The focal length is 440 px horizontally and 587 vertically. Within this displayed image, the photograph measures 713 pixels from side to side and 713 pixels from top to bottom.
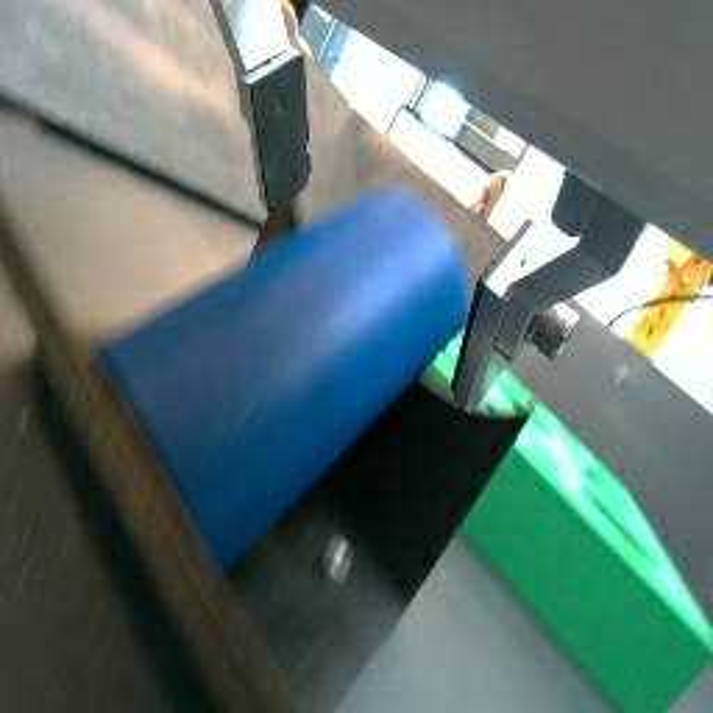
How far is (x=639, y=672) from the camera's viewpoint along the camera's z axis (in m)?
0.208

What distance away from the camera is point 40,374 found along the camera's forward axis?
129mm

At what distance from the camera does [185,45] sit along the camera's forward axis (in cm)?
36.5

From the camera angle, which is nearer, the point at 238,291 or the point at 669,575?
the point at 238,291

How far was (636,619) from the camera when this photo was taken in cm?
20.8

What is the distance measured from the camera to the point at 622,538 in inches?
8.84

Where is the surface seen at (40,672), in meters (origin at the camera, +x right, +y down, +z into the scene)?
(-0.058, 0.044, 0.081)

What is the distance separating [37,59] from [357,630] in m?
0.298

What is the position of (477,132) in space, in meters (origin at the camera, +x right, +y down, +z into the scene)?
(1.085, -1.412, 3.632)

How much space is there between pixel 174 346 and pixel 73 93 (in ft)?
0.841

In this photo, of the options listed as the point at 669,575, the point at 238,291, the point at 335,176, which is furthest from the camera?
the point at 335,176

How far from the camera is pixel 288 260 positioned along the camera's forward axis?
0.117 meters

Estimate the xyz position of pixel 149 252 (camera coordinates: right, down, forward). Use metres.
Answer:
(-0.109, -0.043, 0.237)

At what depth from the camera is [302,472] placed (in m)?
0.104

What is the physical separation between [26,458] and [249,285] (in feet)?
0.212

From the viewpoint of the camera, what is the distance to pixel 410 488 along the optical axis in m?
0.153

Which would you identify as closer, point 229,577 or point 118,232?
point 229,577

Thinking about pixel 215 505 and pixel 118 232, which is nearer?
pixel 215 505

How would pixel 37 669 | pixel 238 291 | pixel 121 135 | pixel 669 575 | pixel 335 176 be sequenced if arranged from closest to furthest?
1. pixel 37 669
2. pixel 238 291
3. pixel 669 575
4. pixel 121 135
5. pixel 335 176

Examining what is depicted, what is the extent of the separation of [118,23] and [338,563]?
328 mm

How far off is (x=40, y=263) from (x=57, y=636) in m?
0.124

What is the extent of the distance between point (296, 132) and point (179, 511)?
104mm

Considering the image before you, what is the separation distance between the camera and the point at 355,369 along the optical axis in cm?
11.2
